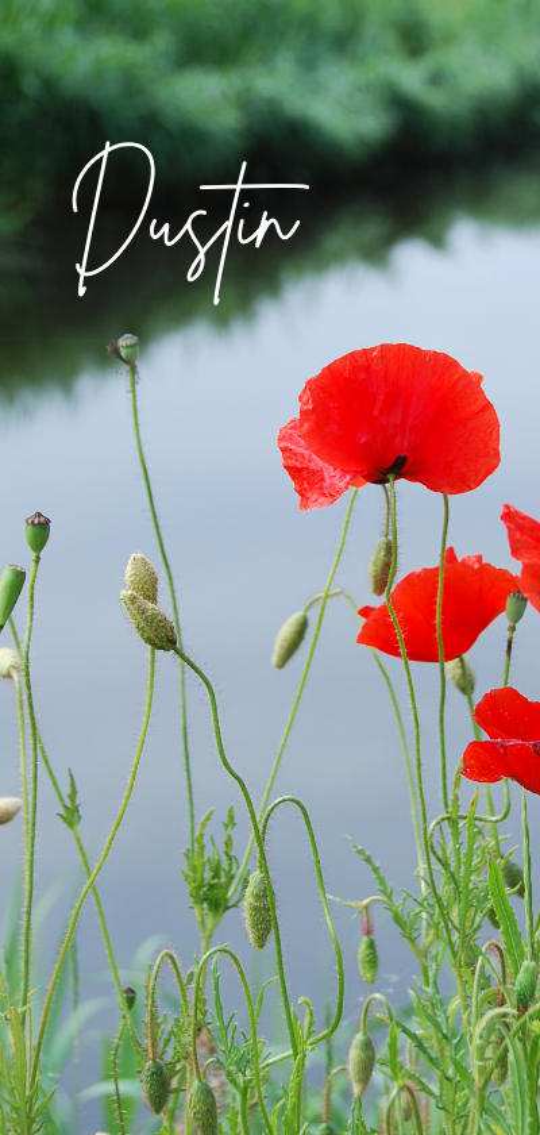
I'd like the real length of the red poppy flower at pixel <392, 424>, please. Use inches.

2.5

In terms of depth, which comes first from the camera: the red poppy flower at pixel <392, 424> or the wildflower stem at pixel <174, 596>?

red poppy flower

